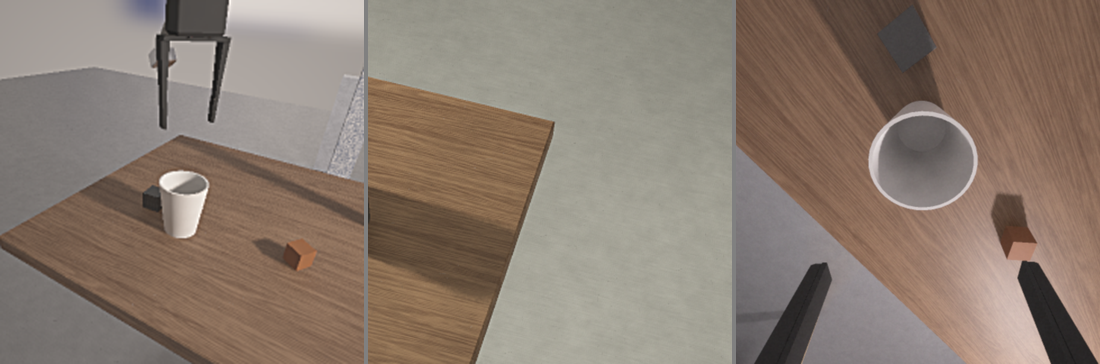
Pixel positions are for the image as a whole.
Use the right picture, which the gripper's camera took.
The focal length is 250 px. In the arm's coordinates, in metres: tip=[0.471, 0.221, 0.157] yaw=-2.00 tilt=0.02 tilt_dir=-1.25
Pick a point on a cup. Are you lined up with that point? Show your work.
Cup: at (922, 157)
Spot straight below the gripper: (920, 128)
Gap right in the image ≈ 0.003 m
Gap up in the image ≈ -0.031 m
Image right, in the arm's axes = (cos(yaw), sin(yaw)) = (cos(-2.00), sin(-2.00)) = (-0.416, -0.909)
Image up, in the arm's axes = (-sin(yaw), cos(yaw)) = (0.909, -0.416)
Move = gap right × image right + gap up × image up = 0.003 × (-0.416, -0.909) + (-0.031) × (0.909, -0.416) = (-0.029, 0.010) m
Target = tip + move = (0.471, 0.221) + (-0.029, 0.010) = (0.442, 0.231) m
Distance to move = √((-0.029)² + 0.010²) = 0.031 m
Lined up (within 0.02 m)? 0.031 ≥ 0.02, so no
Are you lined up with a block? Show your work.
Block: at (1018, 243)
Spot straight below the gripper: (920, 128)
Gap right in the image ≈ 0.131 m
Gap up in the image ≈ -0.154 m
Image right, in the arm's axes = (cos(yaw), sin(yaw)) = (cos(-2.00), sin(-2.00)) = (-0.416, -0.909)
Image up, in the arm's axes = (-sin(yaw), cos(yaw)) = (0.909, -0.416)
Move = gap right × image right + gap up × image up = 0.131 × (-0.416, -0.909) + (-0.154) × (0.909, -0.416) = (-0.194, -0.055) m
Target = tip + move = (0.471, 0.221) + (-0.194, -0.055) = (0.277, 0.166) m
Distance to move = √((-0.194)² + (-0.055)²) = 0.202 m
Lined up (within 0.02 m)? 0.202 ≥ 0.02, so no
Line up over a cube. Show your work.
Cube: at (907, 39)
Spot straight below the gripper: (920, 128)
Gap right in the image ≈ -0.009 m
Gap up in the image ≈ 0.088 m
Image right, in the arm's axes = (cos(yaw), sin(yaw)) = (cos(-2.00), sin(-2.00)) = (-0.416, -0.909)
Image up, in the arm's axes = (-sin(yaw), cos(yaw)) = (0.909, -0.416)
Move = gap right × image right + gap up × image up = -0.009 × (-0.416, -0.909) + 0.088 × (0.909, -0.416) = (0.084, -0.028) m
Target = tip + move = (0.471, 0.221) + (0.084, -0.028) = (0.555, 0.193) m
Distance to move = √(0.084² + (-0.028)²) = 0.089 m
Already lined up (within 0.02 m)? 0.089 ≥ 0.02, so no
